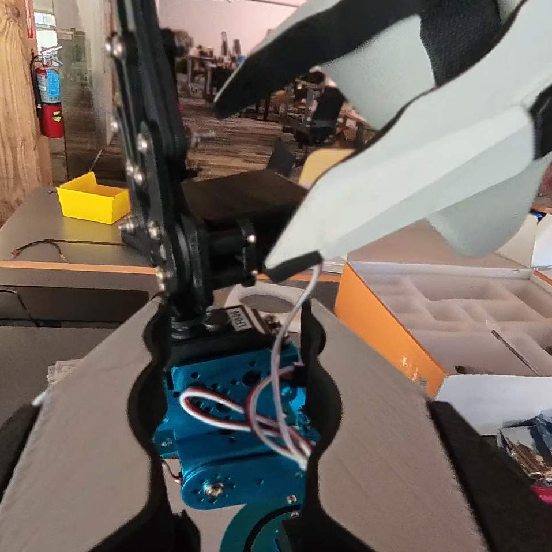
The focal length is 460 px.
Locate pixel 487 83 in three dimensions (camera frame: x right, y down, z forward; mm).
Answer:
(44, -39, 110)

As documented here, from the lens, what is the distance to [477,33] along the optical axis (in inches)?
6.61

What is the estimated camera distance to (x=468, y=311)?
0.67m

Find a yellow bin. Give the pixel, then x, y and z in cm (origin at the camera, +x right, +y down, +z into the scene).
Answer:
[91,201], at (-65.4, -23.9, 164.9)

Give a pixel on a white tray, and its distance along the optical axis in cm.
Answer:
(469, 315), 66.9 cm

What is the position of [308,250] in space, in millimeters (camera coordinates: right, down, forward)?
(7, -5, 118)

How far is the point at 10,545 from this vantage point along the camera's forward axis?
2.28 inches

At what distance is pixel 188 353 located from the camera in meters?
0.15

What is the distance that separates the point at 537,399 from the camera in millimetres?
508

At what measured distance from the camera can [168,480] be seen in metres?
0.40

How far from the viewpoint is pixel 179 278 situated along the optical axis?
127 millimetres

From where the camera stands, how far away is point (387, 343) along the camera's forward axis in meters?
0.57
